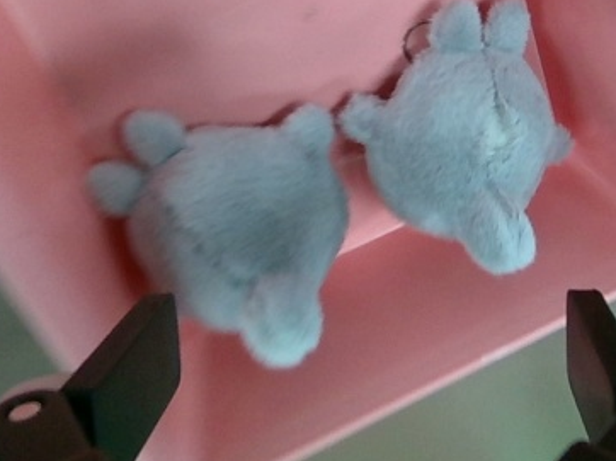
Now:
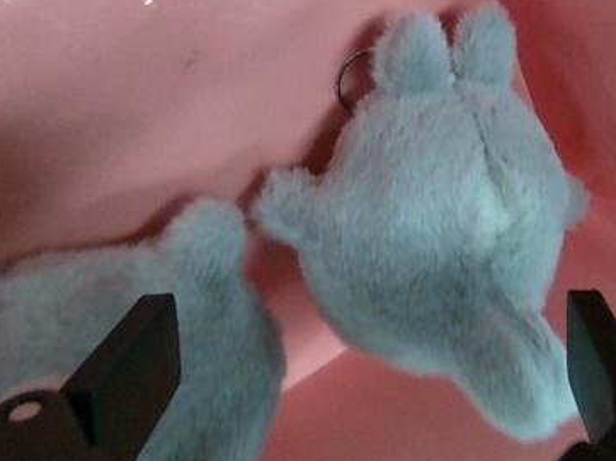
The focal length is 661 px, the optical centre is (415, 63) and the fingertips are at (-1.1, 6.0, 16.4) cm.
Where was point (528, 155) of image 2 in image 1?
[524, 101]
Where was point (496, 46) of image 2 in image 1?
[514, 27]
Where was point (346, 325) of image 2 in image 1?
[392, 196]
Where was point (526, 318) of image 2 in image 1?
[507, 200]
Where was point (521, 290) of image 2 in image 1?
[508, 186]
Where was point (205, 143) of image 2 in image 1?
[312, 70]
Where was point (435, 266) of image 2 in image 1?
[453, 161]
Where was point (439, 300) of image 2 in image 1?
[453, 182]
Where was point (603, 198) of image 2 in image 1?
[582, 147]
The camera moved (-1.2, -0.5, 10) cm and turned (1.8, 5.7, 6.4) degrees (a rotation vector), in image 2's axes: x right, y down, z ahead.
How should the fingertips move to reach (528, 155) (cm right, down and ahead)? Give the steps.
In image 1: (524, 101)
Lens distortion: small
Corrected for the turn = (524, 101) rotated by (-1.8, -5.7, -6.4) degrees = (462, 113)
Shift in x = 462 − 528 = -66 px
Pixels from centre = 462 − 415 = 47 px
Depth = (focal length × move right − pixels from centre × move ahead) ÷ shift = (661 × (-1.2) − 47 × 10) ÷ (-66) = (-793.2 − 470) ÷ (-66) = -1263.2 ÷ (-66) = 19.1 cm
Right of the camera = (x − centre x) × depth ÷ focal length = (528 − 415) × 19.1 ÷ 661 = 3.3 cm
Down from the camera = (y − centre y) × depth ÷ focal length = (155 − 63) × 19.1 ÷ 661 = 2.7 cm
From the fingertips = (right, down, depth) − fingertips = (3.3, 2.7, 19.1) − (-1.1, 6.0, 16.4) = (4.4, -3.3, 2.7) cm
Would closing now pinch that exact spot? no
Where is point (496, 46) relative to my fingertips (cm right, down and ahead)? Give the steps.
In image 1: (514, 27)
Lens distortion: small
Corrected for the turn = (514, 27) rotated by (-1.8, -5.7, -6.4) degrees = (444, 41)
Shift in x = 444 − 496 = -52 px
Pixels from centre = 444 − 415 = 29 px
Depth = (focal length × move right − pixels from centre × move ahead) ÷ shift = (661 × (-1.2) − 29 × 10) ÷ (-52) = (-793.2 − 290) ÷ (-52) = -1083.2 ÷ (-52) = 20.8 cm
Right of the camera = (x − centre x) × depth ÷ focal length = (496 − 415) × 20.8 ÷ 661 = 2.5 cm
Down from the camera = (y − centre y) × depth ÷ focal length = (46 − 63) × 20.8 ÷ 661 = -0.5 cm
From the fingertips = (right, down, depth) − fingertips = (2.5, -0.5, 20.8) − (-1.1, 6.0, 16.4) = (3.6, -6.5, 4.4) cm
Would closing now pinch that exact spot? no
